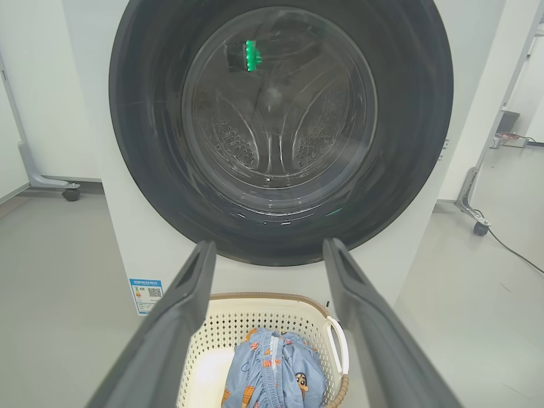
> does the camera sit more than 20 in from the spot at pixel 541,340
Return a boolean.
true
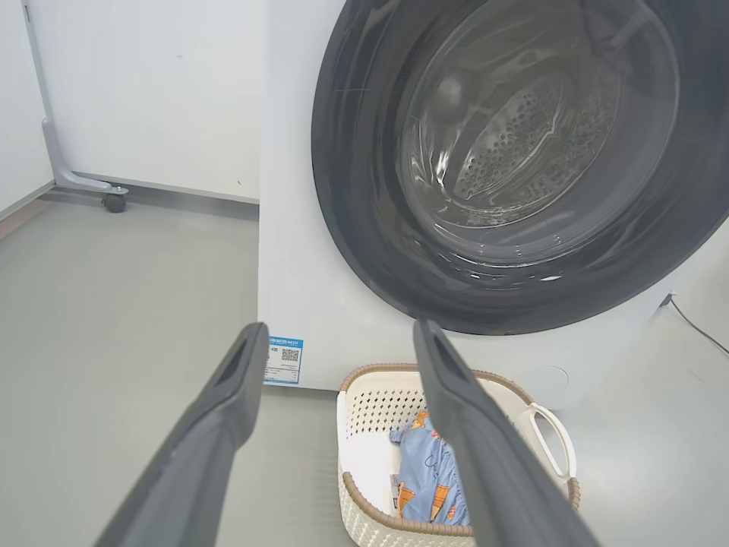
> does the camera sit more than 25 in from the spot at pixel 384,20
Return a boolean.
false
